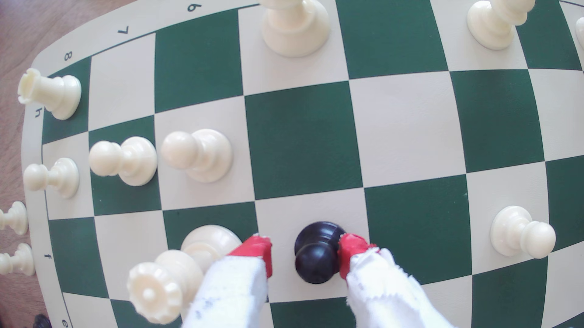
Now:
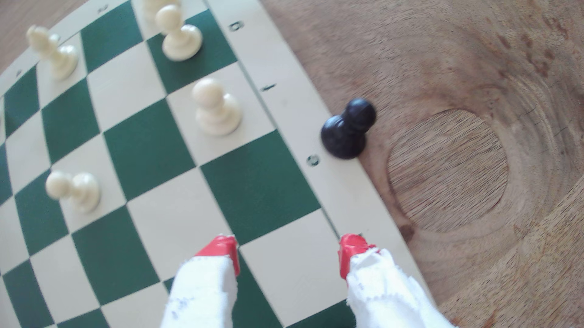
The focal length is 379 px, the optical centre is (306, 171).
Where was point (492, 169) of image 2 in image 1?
out of view
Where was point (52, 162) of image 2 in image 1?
[469, 168]
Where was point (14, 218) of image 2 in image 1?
[357, 222]
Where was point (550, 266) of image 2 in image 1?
out of view
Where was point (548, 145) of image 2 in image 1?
out of view
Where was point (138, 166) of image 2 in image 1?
[567, 218]
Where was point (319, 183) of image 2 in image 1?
out of view
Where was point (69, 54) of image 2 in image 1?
[508, 27]
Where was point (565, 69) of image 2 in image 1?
out of view
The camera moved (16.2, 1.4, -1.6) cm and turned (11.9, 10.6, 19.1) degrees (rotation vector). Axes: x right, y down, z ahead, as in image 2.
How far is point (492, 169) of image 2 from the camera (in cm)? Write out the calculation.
Same point in image 1: out of view, so can't triangulate
Estimated depth ≈ 15.5 cm
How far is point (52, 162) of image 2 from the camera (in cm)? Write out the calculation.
Same point in image 1: (469, 168)
Lens distortion: too large to triangulate
Estimated depth ≈ 14.5 cm
